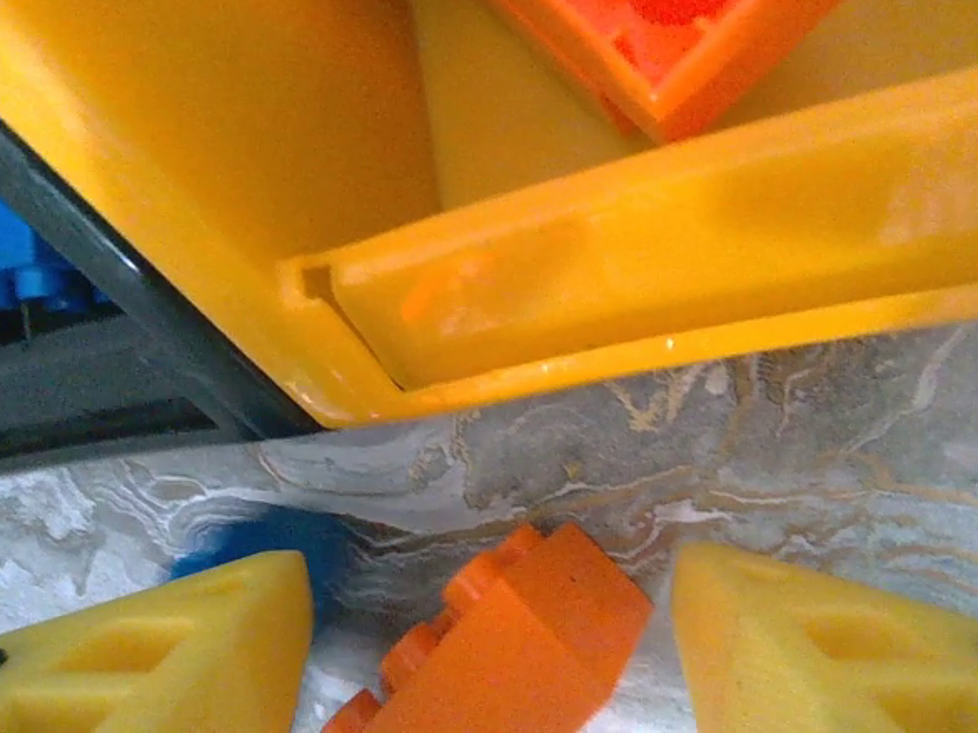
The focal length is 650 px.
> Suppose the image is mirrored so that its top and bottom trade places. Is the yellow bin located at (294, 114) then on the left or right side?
Left.
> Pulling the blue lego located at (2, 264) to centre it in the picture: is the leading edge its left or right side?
Right.
